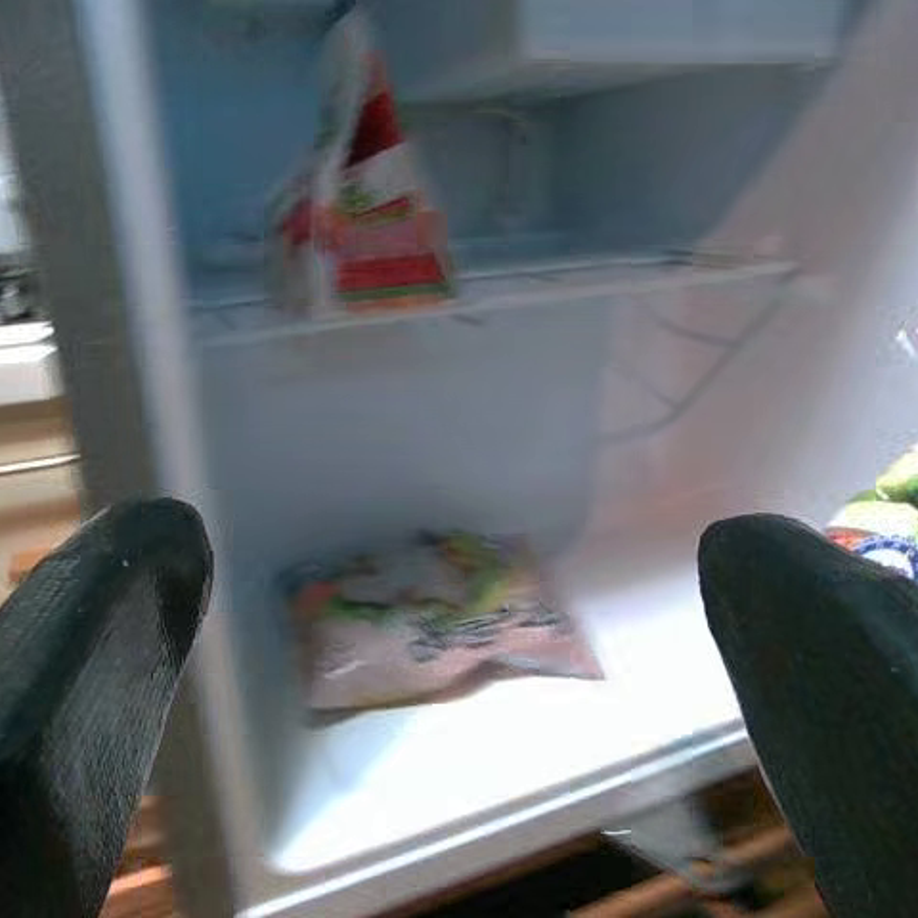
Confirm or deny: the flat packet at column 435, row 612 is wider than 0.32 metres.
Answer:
No
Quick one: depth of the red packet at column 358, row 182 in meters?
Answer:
0.324
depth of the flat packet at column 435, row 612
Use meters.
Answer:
0.413
